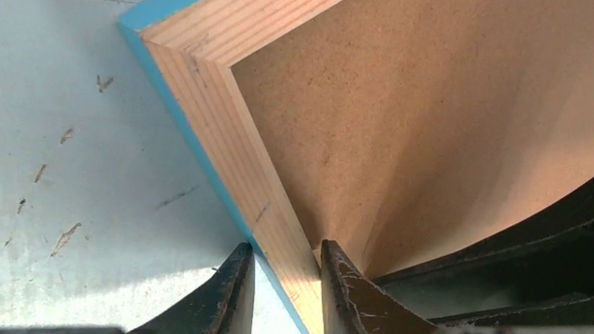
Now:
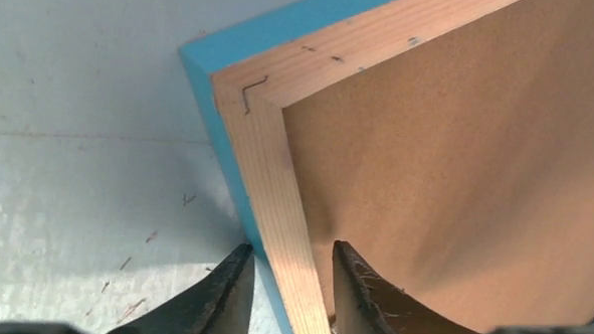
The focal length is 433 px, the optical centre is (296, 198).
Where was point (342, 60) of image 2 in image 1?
moved
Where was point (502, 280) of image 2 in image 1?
[531, 198]
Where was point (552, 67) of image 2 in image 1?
out of view
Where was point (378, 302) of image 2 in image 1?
on the gripper
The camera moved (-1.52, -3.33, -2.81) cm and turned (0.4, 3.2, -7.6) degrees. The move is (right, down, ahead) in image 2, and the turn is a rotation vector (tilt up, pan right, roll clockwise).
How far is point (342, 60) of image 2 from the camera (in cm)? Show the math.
Match in image 1: it moved, so can't triangulate
Depth ≈ 11.6 cm
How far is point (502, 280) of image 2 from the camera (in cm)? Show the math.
Match in image 1: (531, 198)
Lens distortion: small
With the camera's turn undone = (531, 198) rotated by (-0.4, -3.2, 7.6) degrees = (499, 230)
Disparity in y = 230 - 280 = -50 px
Pixels from centre = 230 - 198 = 32 px
Depth = (focal length * move down - pixels from centre * move ahead) / disparity = (433 * (-3.33) - 32 * (-2.81)) / (-50) = (-1441.89 - (-89.92)) / (-50) = -1351.97 / (-50) = 27.0 cm
